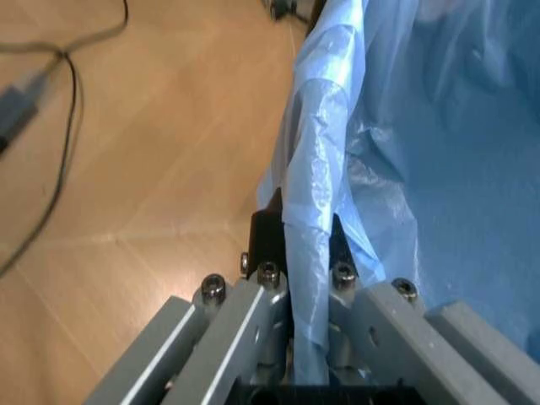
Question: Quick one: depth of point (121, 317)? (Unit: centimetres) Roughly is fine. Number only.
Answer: 48

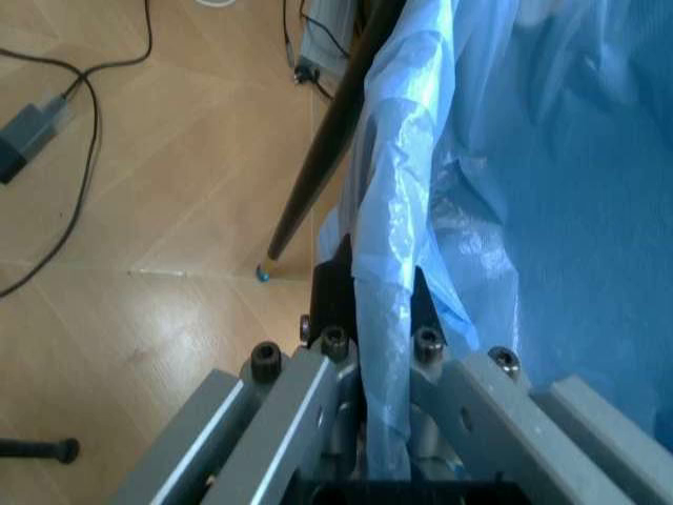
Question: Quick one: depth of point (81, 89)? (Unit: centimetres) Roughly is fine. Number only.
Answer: 77

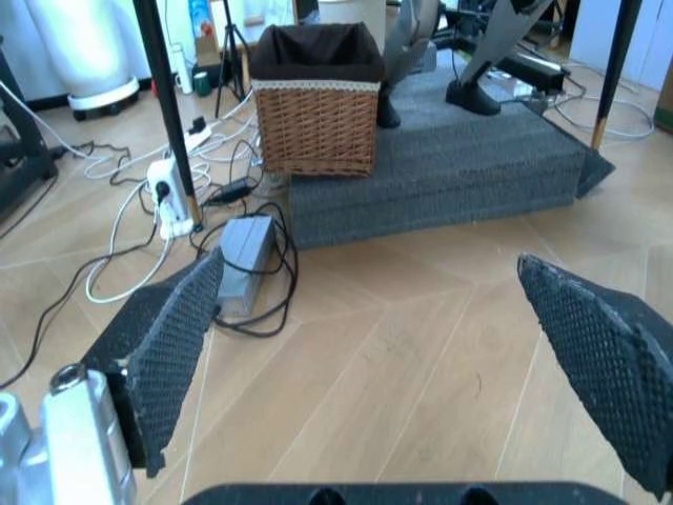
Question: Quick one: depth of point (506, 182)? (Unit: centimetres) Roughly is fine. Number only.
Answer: 89

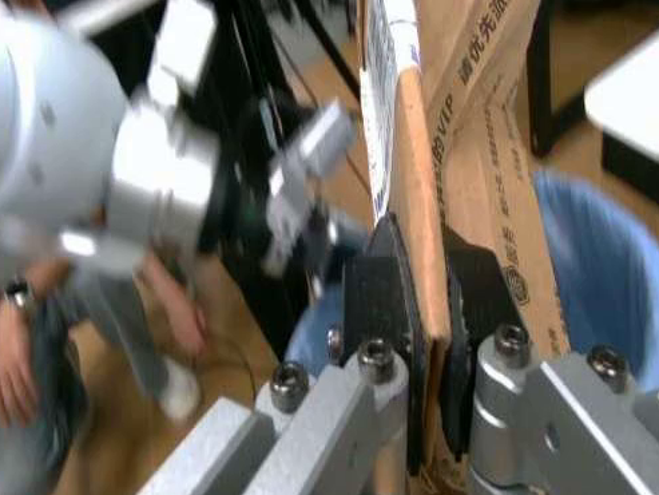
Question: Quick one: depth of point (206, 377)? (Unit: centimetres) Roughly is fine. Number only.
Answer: 135

